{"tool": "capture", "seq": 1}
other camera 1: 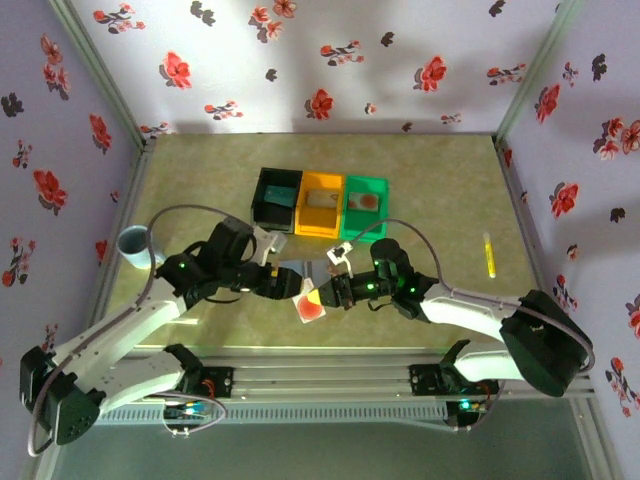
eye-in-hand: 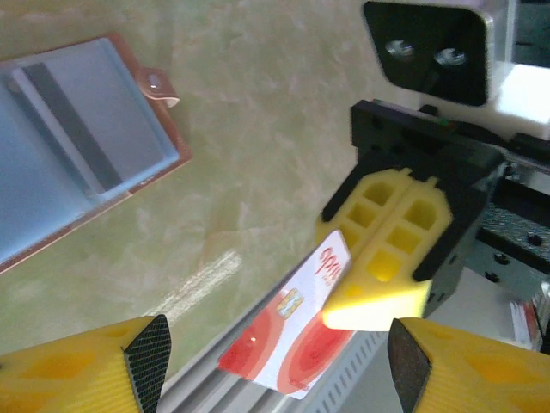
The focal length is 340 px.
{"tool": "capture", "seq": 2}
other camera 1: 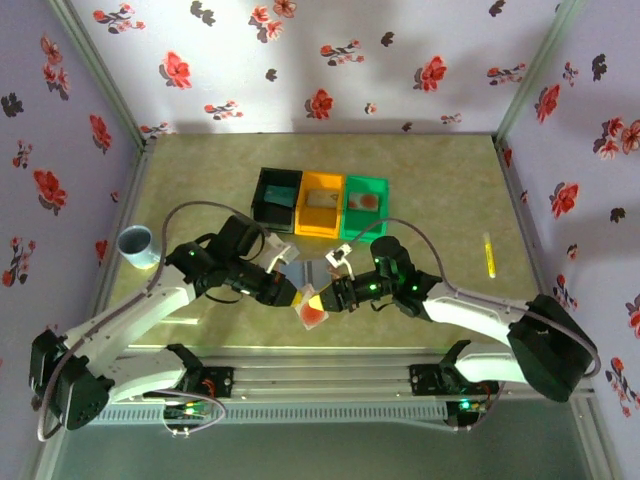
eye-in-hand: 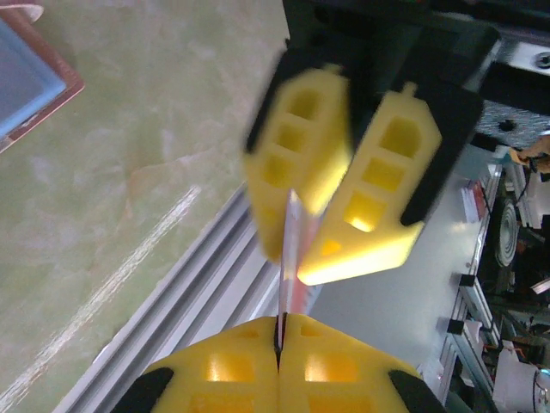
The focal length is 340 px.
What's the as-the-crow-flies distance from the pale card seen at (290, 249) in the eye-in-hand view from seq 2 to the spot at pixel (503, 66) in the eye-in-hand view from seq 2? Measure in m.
0.091 metres
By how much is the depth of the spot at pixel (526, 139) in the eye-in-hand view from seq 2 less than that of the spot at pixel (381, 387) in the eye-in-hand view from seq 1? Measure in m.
0.299 metres
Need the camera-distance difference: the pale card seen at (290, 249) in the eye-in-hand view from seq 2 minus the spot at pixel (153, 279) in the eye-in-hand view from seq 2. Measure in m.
-0.150 metres
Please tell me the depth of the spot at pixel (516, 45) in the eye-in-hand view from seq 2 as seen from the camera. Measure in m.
0.098 metres
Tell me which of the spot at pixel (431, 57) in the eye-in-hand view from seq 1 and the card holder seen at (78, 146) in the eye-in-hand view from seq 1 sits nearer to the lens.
the spot at pixel (431, 57) in the eye-in-hand view from seq 1
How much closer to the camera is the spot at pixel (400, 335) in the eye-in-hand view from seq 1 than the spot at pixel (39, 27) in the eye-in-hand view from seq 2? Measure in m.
0.117 metres
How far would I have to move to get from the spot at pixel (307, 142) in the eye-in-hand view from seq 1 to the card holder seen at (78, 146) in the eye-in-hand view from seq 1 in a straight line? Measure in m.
0.219 metres
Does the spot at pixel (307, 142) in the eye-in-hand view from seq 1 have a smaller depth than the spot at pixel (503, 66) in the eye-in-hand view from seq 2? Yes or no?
no
